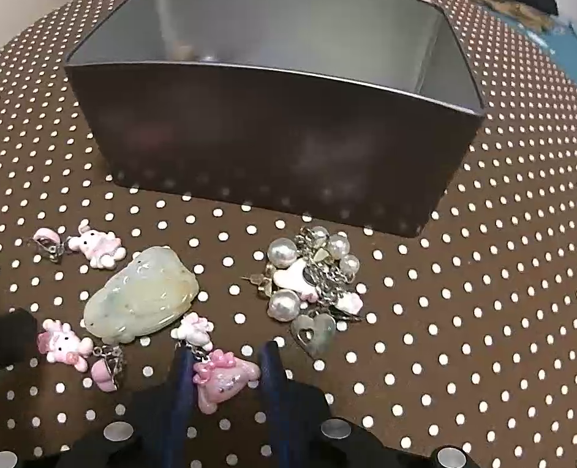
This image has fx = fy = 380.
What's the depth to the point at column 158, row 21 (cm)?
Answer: 16.6
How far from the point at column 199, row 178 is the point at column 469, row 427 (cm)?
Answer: 14.5
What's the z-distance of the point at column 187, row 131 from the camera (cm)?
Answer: 12.8
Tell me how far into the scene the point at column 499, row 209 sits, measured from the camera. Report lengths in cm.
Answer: 17.5
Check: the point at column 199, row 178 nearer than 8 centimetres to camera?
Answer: no
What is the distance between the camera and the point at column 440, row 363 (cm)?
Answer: 13.1
